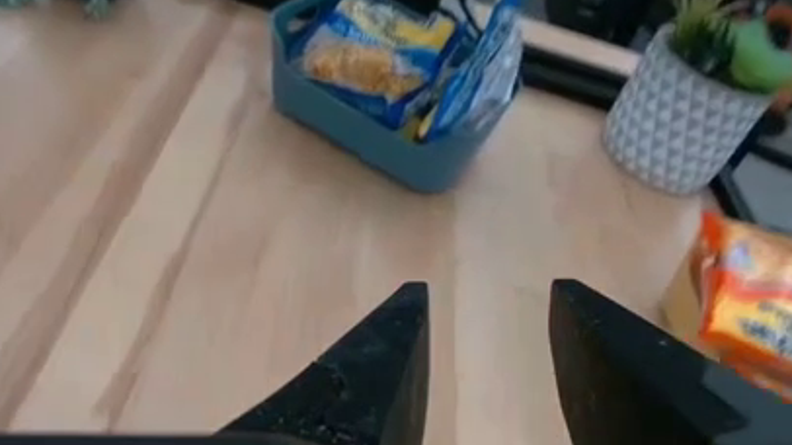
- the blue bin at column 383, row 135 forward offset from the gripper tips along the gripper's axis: 38cm
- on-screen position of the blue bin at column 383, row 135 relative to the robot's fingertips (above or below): above
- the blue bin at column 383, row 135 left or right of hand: left
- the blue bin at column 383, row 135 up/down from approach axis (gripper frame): down 7cm
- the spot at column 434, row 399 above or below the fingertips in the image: below
